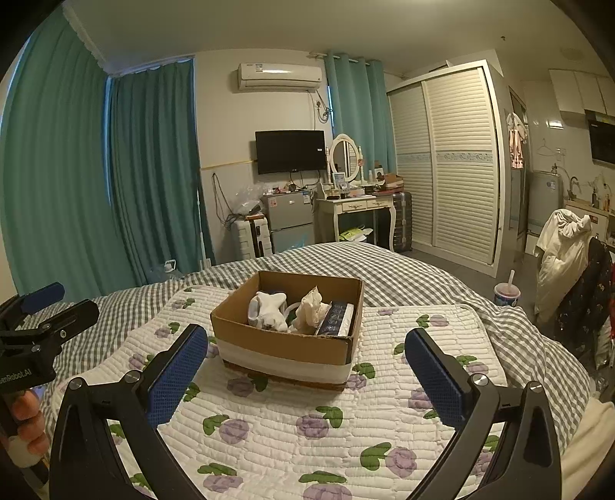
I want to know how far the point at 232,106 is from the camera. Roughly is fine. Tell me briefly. The range from the camera to the point at 232,106 is 193 cm.
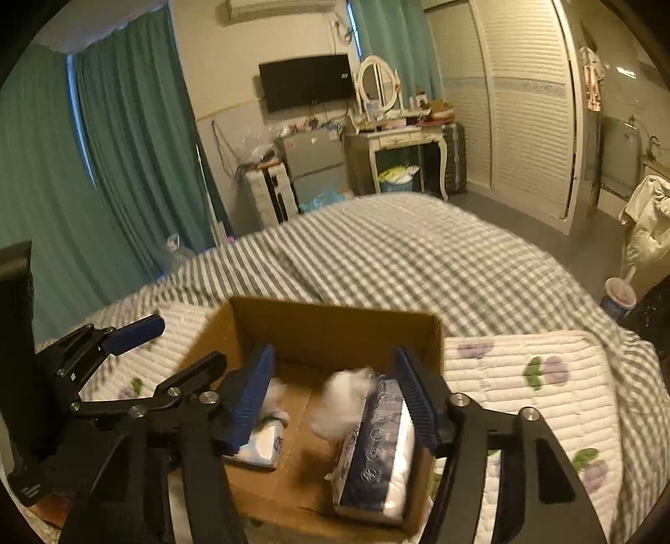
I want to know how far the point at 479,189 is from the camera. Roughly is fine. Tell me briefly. The range from the camera to the point at 479,189 is 211 cm.
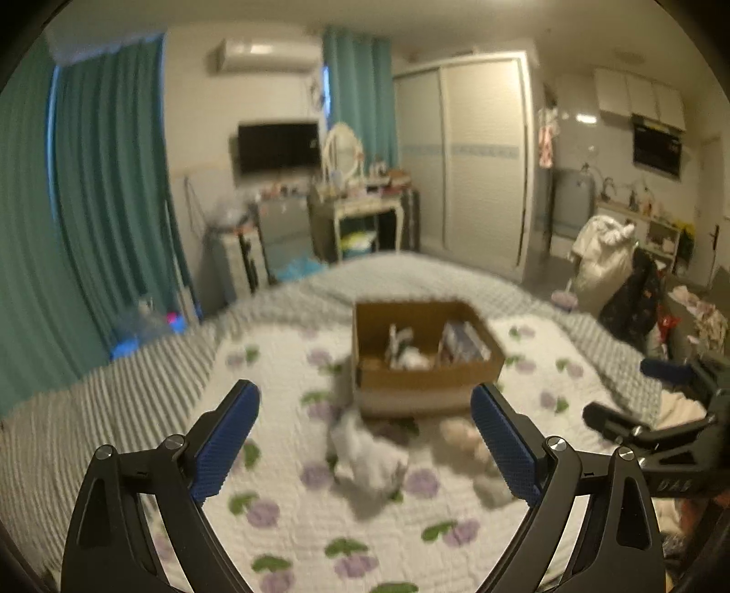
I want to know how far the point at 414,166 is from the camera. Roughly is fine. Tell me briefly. The range from the camera to the point at 414,166 is 269 cm.
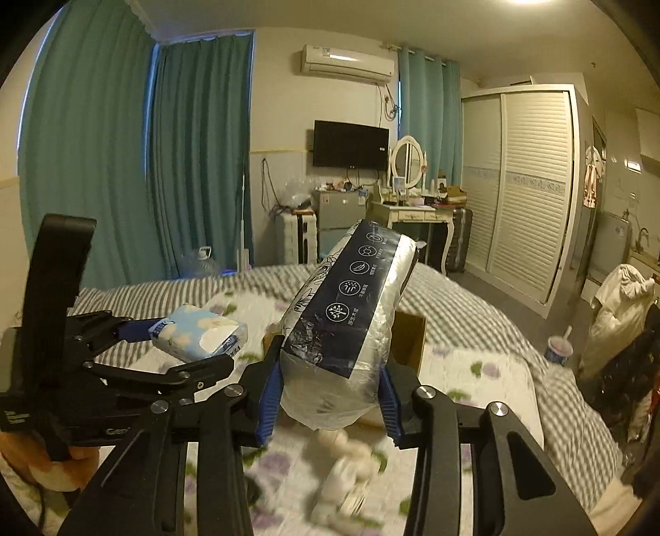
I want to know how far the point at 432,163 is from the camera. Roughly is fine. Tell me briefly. The range from the camera to the point at 432,163 is 238 cm.
